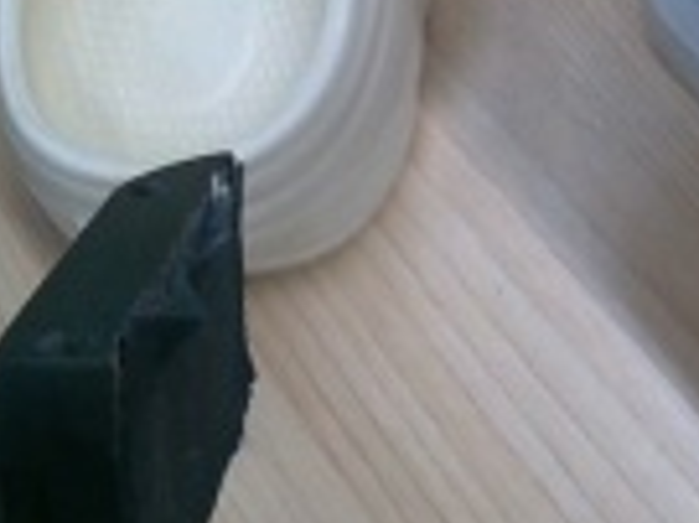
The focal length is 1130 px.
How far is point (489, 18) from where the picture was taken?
266 mm

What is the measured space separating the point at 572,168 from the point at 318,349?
6.9 centimetres

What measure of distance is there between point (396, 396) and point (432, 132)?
6.2cm

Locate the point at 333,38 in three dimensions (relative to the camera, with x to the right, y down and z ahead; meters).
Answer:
(-0.003, -0.041, 0.206)

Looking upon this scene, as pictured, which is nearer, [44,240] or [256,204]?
[256,204]

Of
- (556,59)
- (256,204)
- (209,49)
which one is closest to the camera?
(256,204)

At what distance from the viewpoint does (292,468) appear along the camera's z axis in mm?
235

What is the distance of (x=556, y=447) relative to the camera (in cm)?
22.7

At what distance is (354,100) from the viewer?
8.39 inches

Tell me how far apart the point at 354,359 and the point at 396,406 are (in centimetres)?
1.4

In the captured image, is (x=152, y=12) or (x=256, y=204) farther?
(x=152, y=12)

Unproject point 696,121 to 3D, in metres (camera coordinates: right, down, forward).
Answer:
(0.079, -0.032, 0.247)

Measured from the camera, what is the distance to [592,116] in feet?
0.827

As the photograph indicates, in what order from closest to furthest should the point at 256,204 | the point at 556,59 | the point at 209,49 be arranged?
the point at 256,204 < the point at 209,49 < the point at 556,59

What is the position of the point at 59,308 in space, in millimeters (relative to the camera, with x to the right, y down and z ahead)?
(-19, 3, 77)

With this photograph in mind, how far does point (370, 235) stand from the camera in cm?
25.1

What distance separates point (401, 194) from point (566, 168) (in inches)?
1.48

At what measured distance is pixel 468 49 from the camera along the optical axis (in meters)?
0.263

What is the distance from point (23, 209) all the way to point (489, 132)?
0.109 metres

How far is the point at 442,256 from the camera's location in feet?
0.808

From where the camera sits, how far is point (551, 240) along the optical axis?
24.3cm

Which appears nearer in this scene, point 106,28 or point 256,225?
point 256,225

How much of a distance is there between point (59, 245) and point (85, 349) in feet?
0.645
